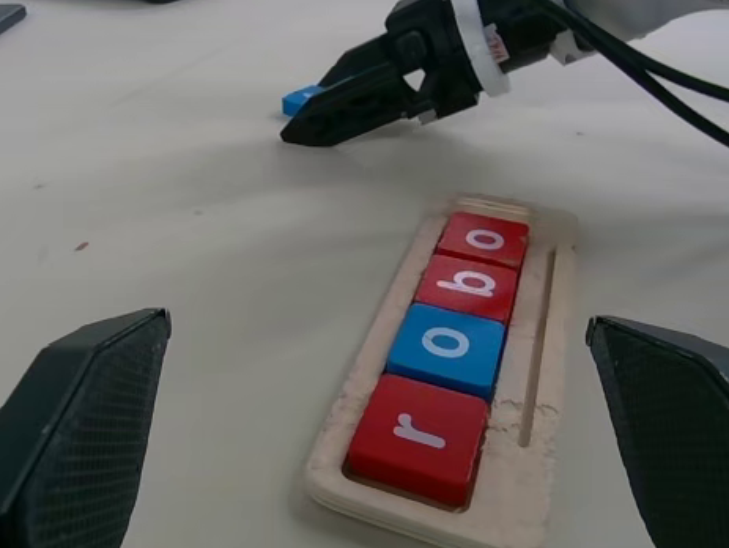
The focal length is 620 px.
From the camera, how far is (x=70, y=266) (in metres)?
0.23

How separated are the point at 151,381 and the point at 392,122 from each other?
0.834 ft

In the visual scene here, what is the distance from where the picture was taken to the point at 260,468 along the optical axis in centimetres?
16.3

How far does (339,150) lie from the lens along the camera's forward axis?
0.32 meters

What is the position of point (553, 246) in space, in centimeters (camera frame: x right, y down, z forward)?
(7.4, -1.1, 24.7)

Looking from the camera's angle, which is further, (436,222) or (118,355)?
(436,222)

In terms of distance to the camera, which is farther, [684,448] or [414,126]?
[414,126]

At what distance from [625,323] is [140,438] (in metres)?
0.07

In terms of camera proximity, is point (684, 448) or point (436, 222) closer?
point (684, 448)

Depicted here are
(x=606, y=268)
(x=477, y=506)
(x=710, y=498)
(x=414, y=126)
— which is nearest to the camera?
(x=710, y=498)

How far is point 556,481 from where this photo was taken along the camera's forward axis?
163 mm

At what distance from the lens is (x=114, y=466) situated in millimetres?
74

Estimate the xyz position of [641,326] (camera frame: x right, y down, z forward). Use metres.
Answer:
(0.041, 0.008, 0.094)

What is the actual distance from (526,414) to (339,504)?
57 mm

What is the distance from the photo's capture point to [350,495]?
147 millimetres

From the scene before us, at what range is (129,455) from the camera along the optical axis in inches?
3.17

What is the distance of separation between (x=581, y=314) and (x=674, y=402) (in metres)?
0.15

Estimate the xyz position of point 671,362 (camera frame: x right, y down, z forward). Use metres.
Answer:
(0.039, 0.012, 0.081)

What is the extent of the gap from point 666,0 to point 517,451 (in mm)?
206

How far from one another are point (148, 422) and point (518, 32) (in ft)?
0.81

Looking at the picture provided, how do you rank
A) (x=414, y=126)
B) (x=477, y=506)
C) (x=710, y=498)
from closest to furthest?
(x=710, y=498) < (x=477, y=506) < (x=414, y=126)

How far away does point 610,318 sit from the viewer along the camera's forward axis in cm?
9.9

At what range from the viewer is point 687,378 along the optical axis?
77 millimetres
